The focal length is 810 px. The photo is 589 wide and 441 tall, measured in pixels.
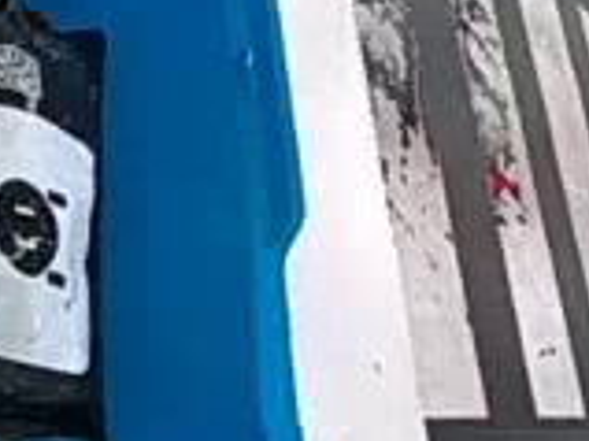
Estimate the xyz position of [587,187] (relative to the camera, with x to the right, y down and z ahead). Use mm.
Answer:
(1276, -143, 3479)

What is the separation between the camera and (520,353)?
7.850ft

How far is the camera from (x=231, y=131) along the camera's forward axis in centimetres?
23.6

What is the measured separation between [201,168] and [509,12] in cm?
333.2

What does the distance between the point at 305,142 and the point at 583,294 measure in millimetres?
2858

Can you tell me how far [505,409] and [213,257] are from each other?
2.133 m

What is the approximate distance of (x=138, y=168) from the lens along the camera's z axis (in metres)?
0.246

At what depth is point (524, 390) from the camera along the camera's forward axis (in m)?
2.329

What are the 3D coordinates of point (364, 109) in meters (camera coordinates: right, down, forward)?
(0.039, -0.060, 0.444)

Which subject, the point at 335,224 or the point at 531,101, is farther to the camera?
the point at 531,101

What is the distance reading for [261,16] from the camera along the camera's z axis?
0.252 meters

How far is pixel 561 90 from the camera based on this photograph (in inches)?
140.75

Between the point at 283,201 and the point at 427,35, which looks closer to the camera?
the point at 283,201

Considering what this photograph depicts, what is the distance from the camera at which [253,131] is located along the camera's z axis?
9.37 inches

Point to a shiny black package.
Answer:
[1, 220]

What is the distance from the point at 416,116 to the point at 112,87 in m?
2.132

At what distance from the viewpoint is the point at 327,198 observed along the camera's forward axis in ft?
1.259

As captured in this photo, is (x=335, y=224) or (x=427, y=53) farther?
(x=427, y=53)
